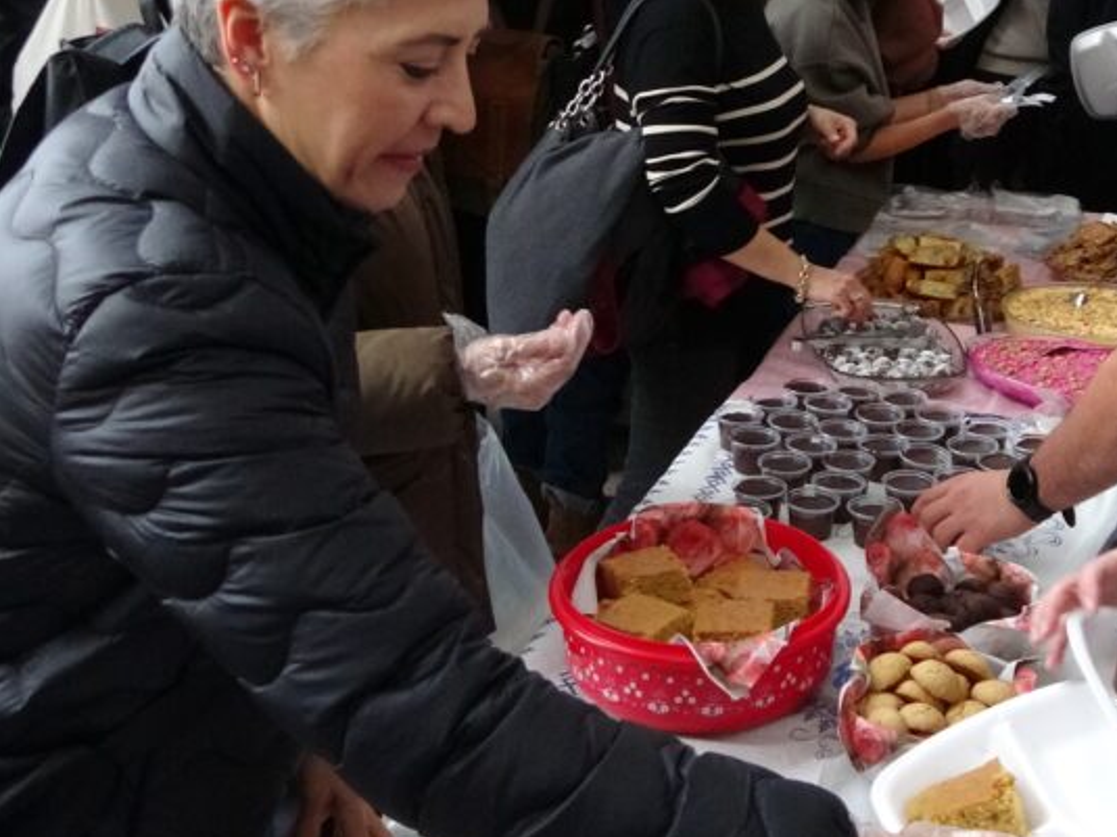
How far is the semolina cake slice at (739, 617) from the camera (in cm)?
144.7
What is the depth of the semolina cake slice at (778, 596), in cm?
150.2
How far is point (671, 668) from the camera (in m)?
1.425
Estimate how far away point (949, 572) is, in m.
1.581
